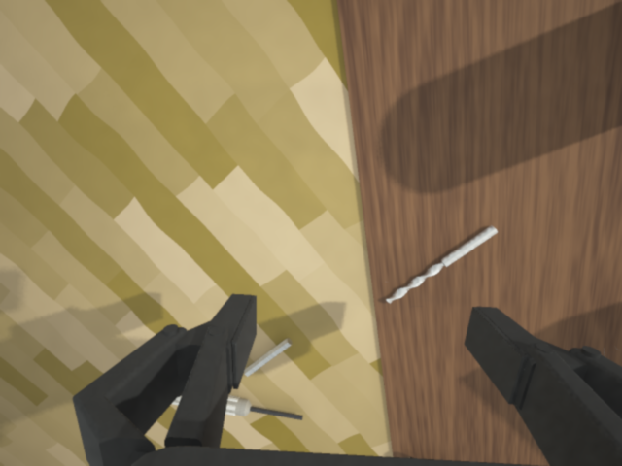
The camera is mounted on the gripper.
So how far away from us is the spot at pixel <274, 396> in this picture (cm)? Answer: Somewhere near 22.0 cm.
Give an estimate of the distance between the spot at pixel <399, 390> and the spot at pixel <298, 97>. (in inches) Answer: I get 7.8 in.
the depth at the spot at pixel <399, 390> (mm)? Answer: The depth is 200 mm.
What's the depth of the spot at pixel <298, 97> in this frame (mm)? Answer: Looks like 150 mm.
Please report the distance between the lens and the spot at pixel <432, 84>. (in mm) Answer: 139 mm from the camera.
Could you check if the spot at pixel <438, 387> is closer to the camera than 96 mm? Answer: No.
